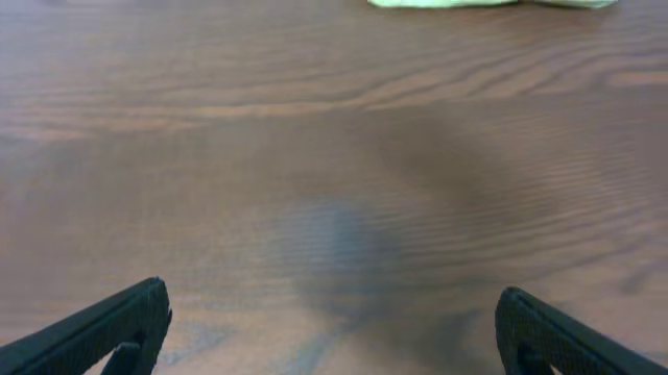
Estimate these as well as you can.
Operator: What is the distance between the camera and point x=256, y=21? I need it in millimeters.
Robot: 383 mm
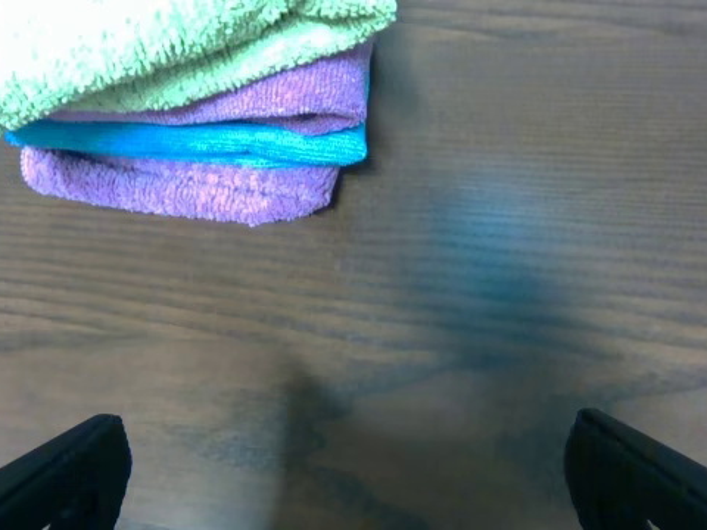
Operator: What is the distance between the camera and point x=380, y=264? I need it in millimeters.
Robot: 202 mm
